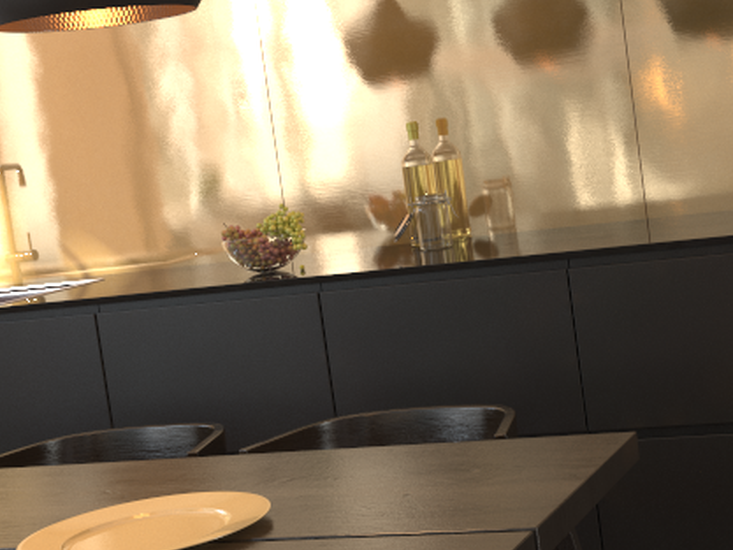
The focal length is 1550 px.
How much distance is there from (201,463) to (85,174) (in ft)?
7.32

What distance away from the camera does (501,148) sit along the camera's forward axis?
427cm

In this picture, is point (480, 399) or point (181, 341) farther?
point (181, 341)

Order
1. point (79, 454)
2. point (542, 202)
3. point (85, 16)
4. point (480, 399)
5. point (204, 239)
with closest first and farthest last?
point (85, 16) → point (79, 454) → point (480, 399) → point (542, 202) → point (204, 239)

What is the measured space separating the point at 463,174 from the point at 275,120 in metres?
0.60

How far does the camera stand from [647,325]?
3.45 metres

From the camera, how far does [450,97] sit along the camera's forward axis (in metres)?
4.31

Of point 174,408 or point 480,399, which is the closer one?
point 480,399

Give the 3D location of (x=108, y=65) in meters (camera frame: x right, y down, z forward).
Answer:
(-0.77, -0.63, 4.74)

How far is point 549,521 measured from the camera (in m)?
2.04

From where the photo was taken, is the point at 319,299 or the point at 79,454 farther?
the point at 319,299

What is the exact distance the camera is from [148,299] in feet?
13.1

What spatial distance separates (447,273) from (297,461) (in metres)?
1.10

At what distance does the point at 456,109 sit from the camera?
431 centimetres

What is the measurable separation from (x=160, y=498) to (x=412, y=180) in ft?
6.34

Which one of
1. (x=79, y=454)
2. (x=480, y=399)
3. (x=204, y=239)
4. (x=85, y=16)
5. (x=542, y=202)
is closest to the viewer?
(x=85, y=16)

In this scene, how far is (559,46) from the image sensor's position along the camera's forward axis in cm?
417

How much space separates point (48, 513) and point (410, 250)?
1.79 m

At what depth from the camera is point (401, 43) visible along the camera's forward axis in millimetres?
4349

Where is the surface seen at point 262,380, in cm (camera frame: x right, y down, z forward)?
(-25, 26, 387)

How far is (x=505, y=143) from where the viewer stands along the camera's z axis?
14.0 feet

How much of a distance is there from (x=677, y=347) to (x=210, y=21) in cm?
185

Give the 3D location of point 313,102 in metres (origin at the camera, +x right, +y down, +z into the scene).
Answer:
(-0.15, -0.49, 4.48)
